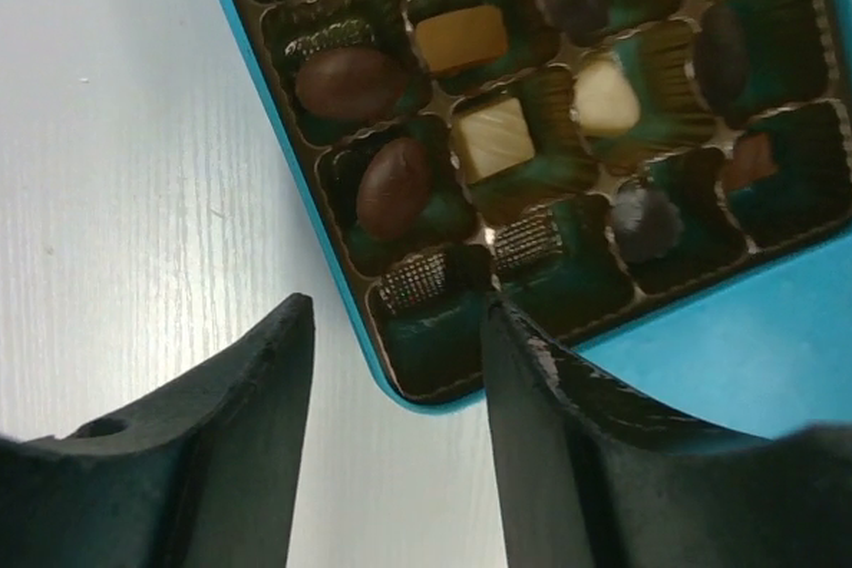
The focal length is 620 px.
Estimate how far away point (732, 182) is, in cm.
22.0
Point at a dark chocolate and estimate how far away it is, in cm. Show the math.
Position in the image: (396, 181)
Opposite edges: (372, 235), (419, 142)
Span in pixels = sqrt((419 - 372)^2 + (235 - 142)^2) = 104 px
Actual span ≈ 3.6 cm
Depth = focal length * actual span / span in pixels = 620 * 3.6 / 104 = 21.5 cm
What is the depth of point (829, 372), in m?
0.28
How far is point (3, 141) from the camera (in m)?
0.21
